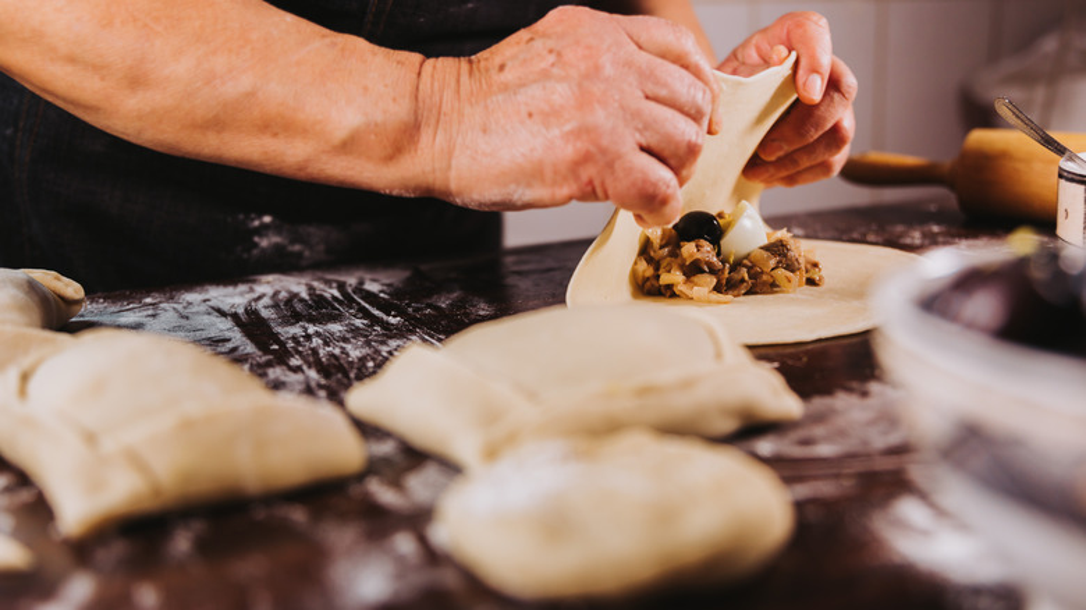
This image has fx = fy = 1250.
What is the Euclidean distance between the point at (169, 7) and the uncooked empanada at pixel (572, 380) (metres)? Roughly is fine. 0.25 metres.
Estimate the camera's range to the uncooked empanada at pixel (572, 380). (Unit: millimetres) 406 millimetres.
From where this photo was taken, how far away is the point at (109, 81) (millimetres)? 525 millimetres.
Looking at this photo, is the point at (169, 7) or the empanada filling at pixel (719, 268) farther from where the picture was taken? The empanada filling at pixel (719, 268).
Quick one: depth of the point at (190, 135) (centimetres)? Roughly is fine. 54 centimetres.
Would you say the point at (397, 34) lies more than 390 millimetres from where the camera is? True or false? True.
